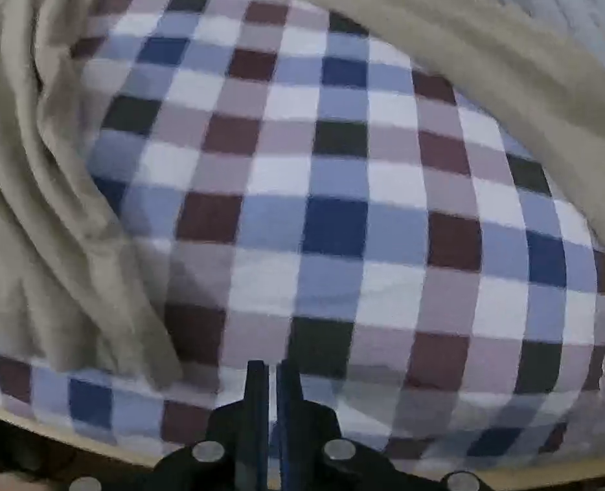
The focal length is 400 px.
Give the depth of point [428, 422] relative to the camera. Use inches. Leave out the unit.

5.9

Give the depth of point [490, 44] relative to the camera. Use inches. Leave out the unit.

8.2

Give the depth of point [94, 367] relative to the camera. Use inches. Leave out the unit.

5.9

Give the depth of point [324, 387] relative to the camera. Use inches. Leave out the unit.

5.8

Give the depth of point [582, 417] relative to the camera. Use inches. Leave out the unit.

6.1

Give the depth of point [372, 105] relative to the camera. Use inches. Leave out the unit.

7.7

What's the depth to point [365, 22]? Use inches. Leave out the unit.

8.9

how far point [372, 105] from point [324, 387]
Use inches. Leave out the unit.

5.5

